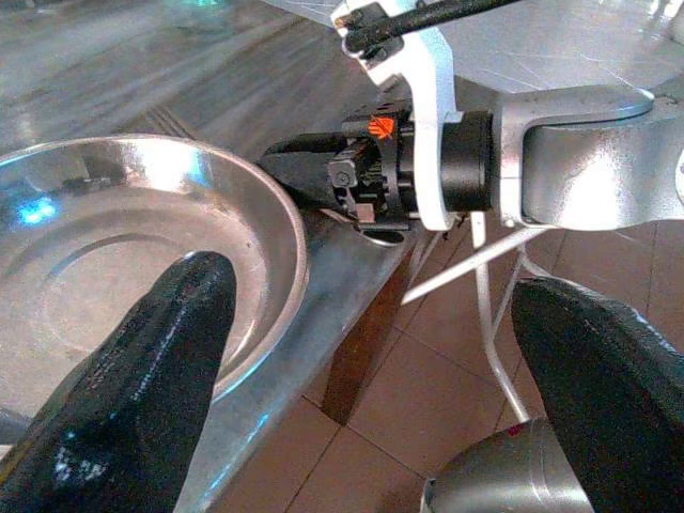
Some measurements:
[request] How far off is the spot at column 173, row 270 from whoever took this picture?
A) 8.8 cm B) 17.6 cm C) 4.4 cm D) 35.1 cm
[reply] A)
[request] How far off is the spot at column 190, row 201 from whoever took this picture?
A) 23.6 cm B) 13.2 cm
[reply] A)
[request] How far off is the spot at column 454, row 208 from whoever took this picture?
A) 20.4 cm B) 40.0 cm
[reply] A)
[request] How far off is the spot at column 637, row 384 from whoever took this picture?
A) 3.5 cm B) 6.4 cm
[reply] B)
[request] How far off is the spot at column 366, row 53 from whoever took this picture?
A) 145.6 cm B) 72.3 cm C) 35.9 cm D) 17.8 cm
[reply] D)
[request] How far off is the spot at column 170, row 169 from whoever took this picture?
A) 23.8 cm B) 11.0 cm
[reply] A)
